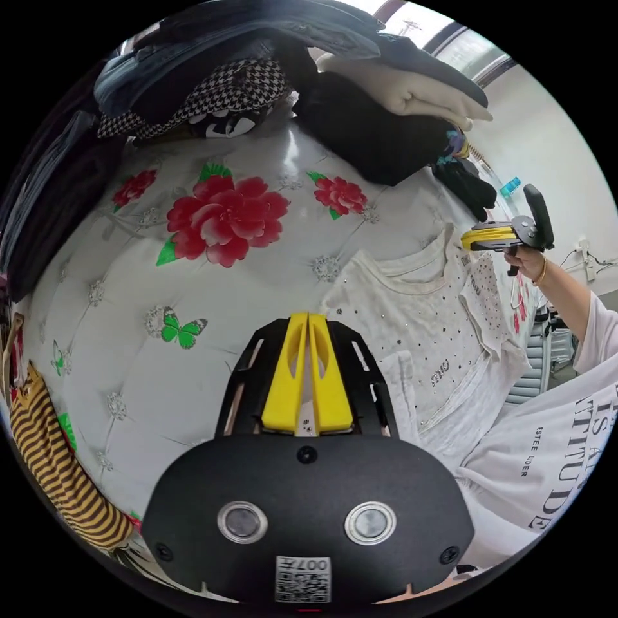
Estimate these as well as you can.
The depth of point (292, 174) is 206mm.
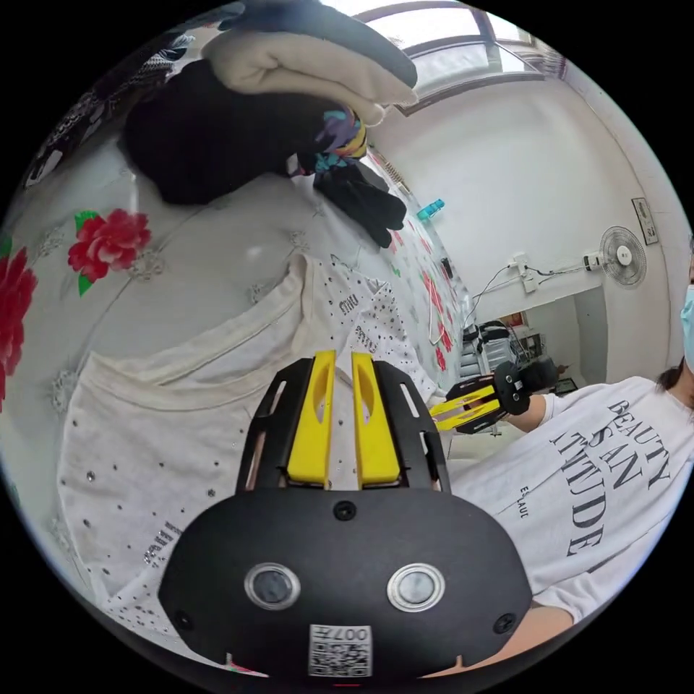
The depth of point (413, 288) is 545mm.
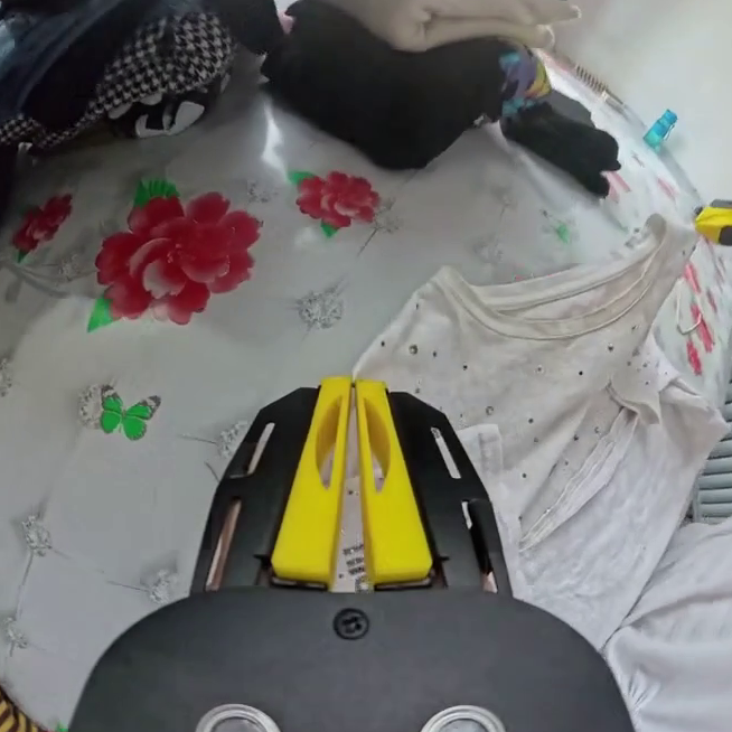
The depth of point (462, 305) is 257mm.
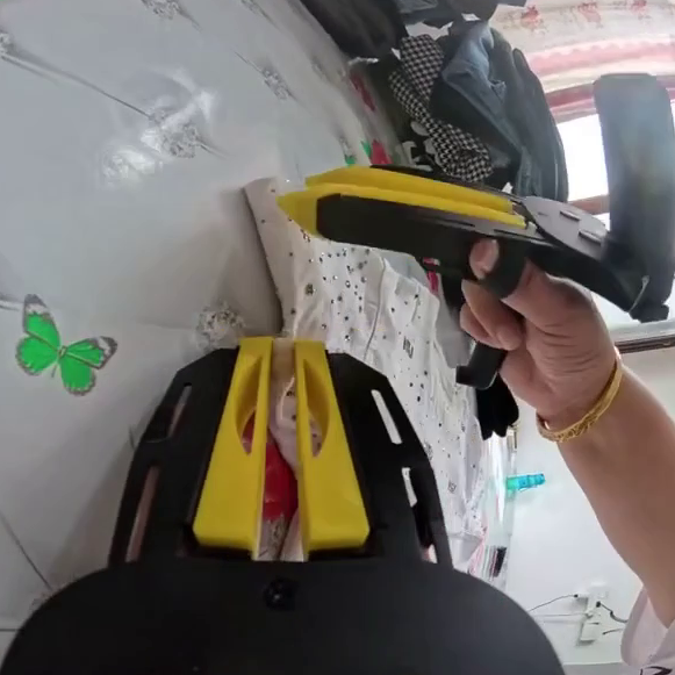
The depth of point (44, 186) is 80mm.
